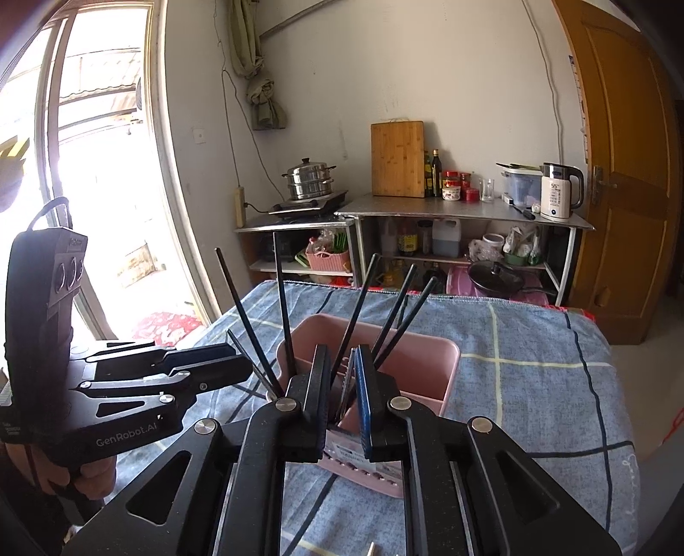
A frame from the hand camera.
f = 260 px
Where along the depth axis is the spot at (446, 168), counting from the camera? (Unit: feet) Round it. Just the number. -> 4
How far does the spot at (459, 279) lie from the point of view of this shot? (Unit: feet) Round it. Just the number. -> 4
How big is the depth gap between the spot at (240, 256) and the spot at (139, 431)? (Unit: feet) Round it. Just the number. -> 5
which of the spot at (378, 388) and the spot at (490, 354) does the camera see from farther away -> spot at (490, 354)
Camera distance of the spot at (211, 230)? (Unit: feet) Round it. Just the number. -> 4
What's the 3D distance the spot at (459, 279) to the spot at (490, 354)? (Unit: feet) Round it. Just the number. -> 3
